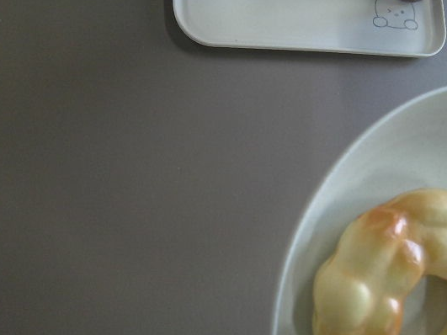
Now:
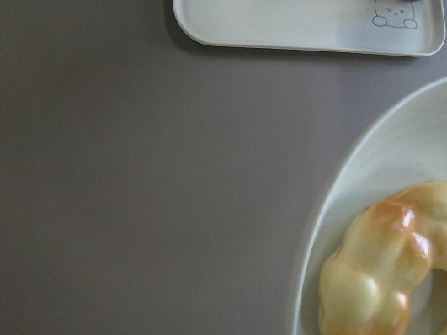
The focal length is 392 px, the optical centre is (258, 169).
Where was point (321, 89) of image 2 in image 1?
[322, 90]
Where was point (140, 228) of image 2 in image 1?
[140, 229]
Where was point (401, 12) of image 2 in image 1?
[402, 12]
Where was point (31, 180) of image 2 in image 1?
[31, 181]
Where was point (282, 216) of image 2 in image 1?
[282, 217]
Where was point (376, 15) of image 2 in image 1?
[377, 16]
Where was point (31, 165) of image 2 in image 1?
[31, 166]
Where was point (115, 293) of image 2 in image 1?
[116, 294]
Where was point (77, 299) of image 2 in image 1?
[77, 300]
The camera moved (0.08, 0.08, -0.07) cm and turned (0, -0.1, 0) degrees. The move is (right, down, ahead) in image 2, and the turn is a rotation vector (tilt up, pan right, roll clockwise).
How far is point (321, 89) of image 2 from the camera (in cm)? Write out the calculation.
Same point in image 1: (322, 90)
Lens distortion: small
With the camera's turn undone = (322, 90) rotated by (0, 0.1, 0) degrees = (323, 90)
Disparity in x = 323 - 321 = 2 px, too small to triangulate
Estimated depth ≈ 39.9 cm
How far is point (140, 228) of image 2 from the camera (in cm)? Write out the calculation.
Same point in image 1: (140, 229)
Lens distortion: small
With the camera's turn undone = (140, 229) rotated by (0, 0.1, 0) degrees = (141, 229)
Disparity in x = 141 - 140 = 1 px, too small to triangulate
Estimated depth ≈ 32.9 cm
